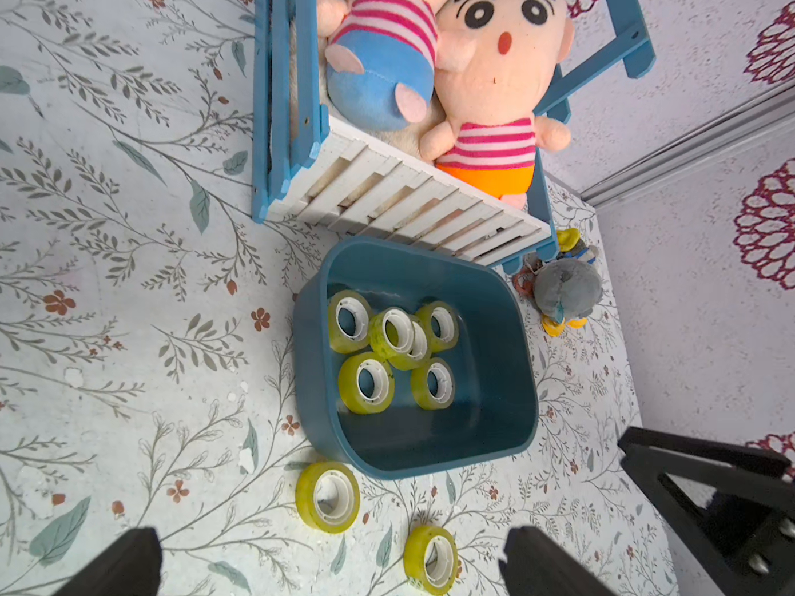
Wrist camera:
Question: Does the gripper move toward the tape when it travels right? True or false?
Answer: true

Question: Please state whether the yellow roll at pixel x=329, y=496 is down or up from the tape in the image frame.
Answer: down

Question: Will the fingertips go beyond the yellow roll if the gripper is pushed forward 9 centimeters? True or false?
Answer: false

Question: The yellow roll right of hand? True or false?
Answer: false

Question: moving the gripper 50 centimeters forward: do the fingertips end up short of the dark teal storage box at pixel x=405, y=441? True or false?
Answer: false

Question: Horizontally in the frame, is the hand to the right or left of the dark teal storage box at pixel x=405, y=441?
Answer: left

